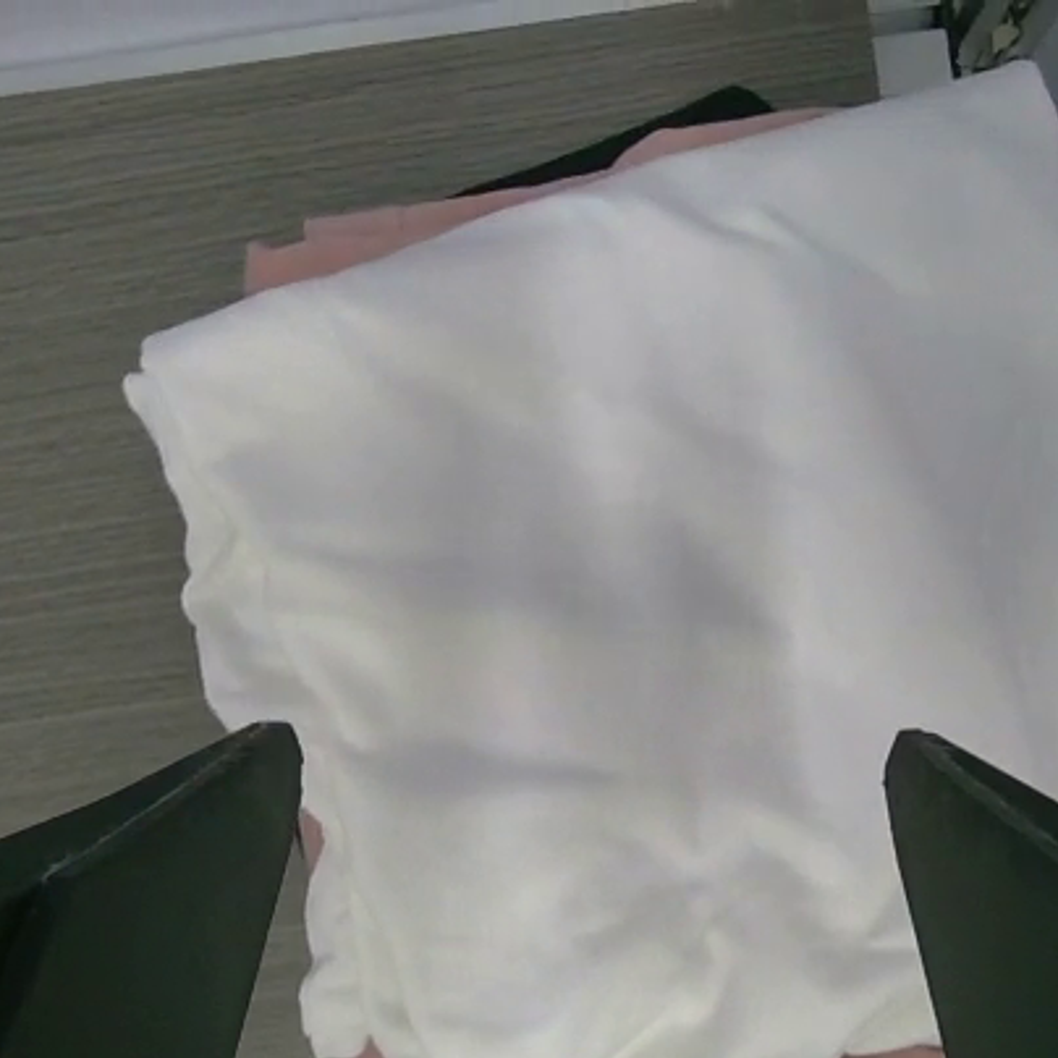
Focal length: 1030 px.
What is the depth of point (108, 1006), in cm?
9.4
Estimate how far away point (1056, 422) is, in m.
0.238
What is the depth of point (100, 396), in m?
0.323
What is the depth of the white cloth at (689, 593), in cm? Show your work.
Physical size ≈ 20.8 cm
Edges: (563, 195), (837, 1056)
Apparent size = √((837 - 563)² + (1056 - 195)²) = 904 px
Depth = focal length · physical size / apparent size = 1030 · 20.8 / 904 = 23.7 cm
